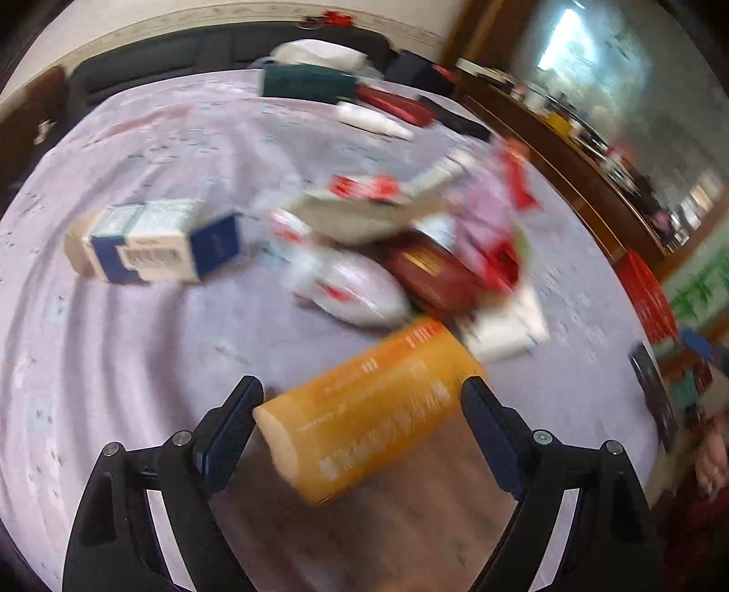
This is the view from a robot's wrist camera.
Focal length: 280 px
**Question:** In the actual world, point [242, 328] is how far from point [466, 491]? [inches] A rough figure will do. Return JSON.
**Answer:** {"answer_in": 6}

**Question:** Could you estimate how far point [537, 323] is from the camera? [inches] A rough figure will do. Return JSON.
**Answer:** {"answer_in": 6}

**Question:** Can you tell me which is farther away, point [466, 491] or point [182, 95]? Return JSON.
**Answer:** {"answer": "point [182, 95]"}

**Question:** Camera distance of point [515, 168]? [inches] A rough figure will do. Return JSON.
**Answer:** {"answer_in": 4}

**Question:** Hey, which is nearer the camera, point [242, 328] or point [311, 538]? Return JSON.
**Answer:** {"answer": "point [311, 538]"}

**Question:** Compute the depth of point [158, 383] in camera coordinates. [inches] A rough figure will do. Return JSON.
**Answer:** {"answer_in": 4}

